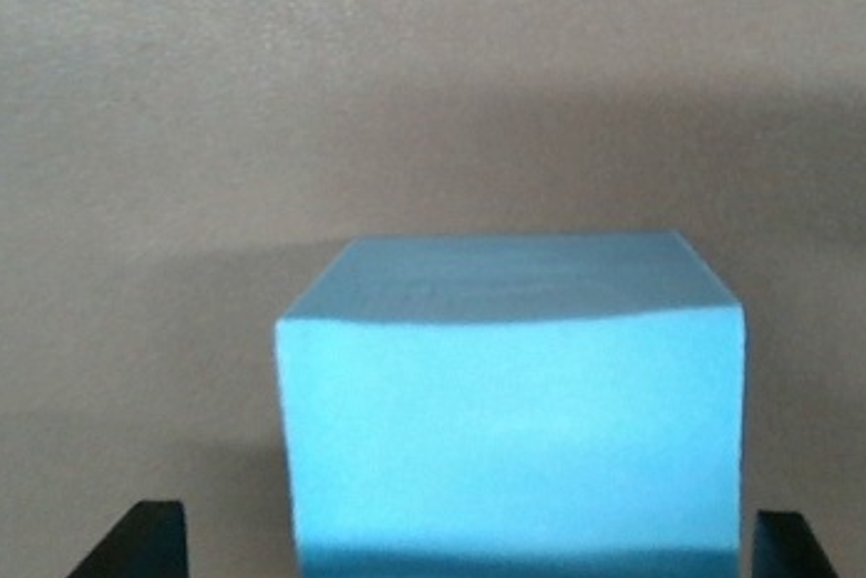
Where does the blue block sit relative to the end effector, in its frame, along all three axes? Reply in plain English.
0.3 inches right, 1.6 inches up and 1.6 inches back from the fingertips.
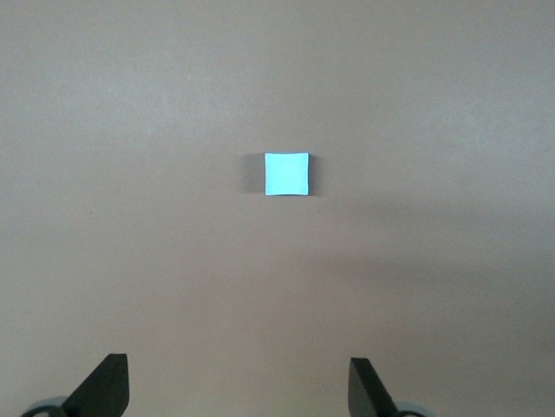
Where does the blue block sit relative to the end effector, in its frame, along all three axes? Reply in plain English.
1.7 inches right, 4.9 inches up and 15.1 inches forward from the fingertips.
